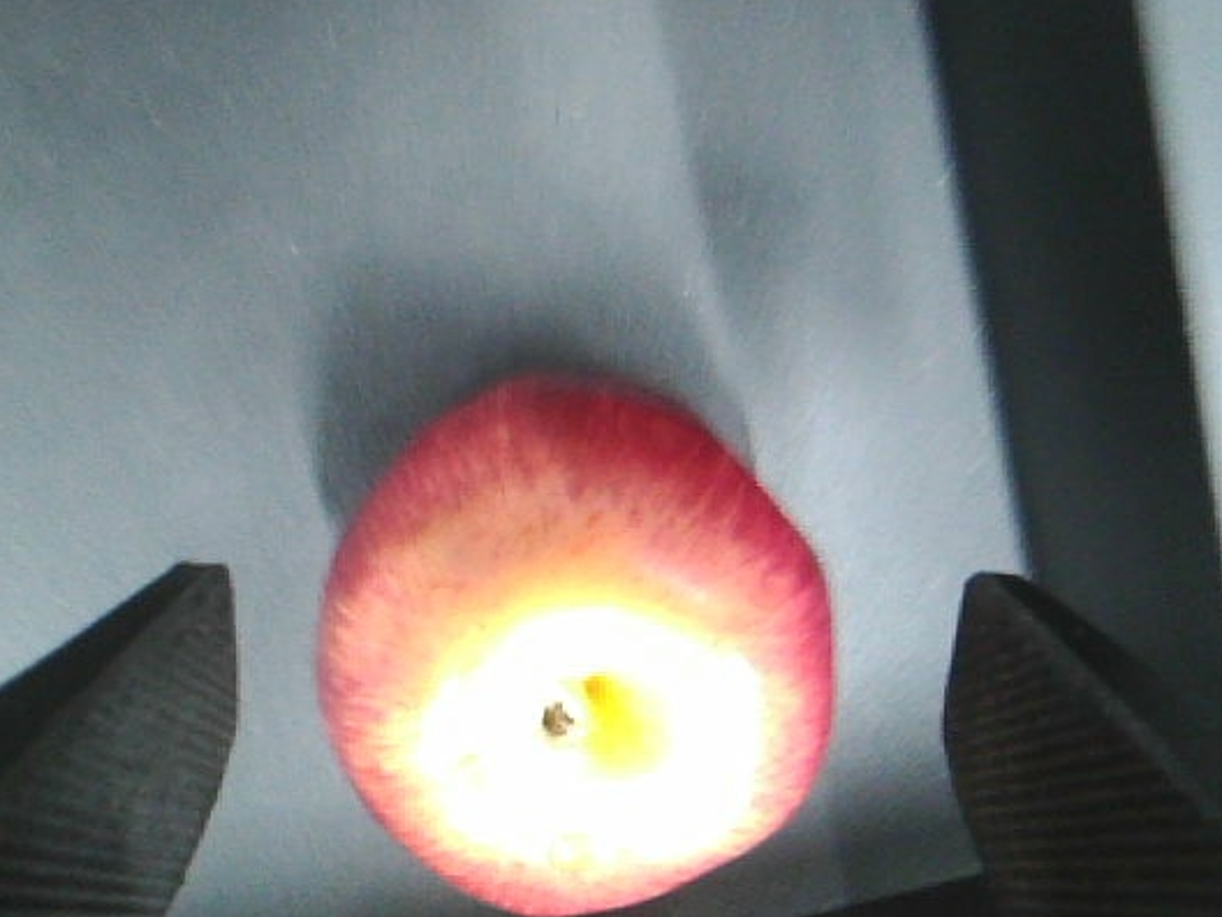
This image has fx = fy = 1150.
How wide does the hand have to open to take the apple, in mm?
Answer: 65 millimeters
